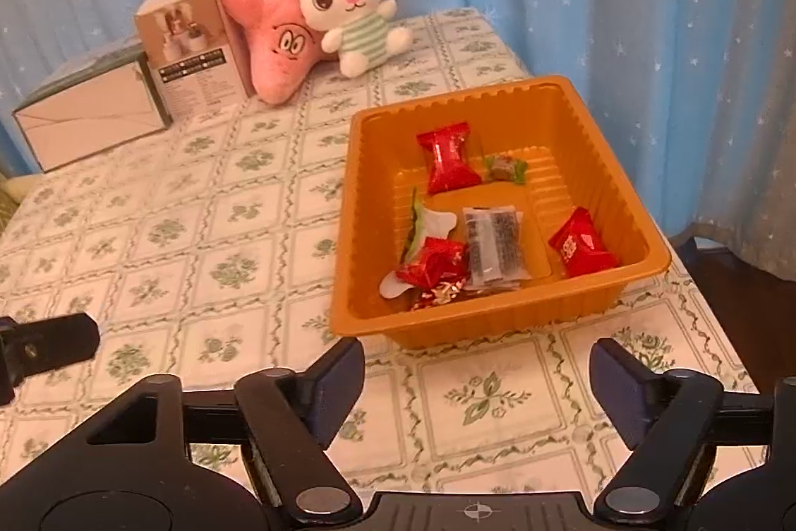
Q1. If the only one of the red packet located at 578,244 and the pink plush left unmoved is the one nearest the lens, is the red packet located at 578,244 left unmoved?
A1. Yes.

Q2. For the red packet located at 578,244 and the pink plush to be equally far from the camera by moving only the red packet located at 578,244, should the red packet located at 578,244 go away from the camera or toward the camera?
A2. Away from the camera.

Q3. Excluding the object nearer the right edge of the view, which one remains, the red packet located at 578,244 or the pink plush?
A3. The pink plush.

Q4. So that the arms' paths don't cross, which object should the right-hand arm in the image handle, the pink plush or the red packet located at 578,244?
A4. The red packet.

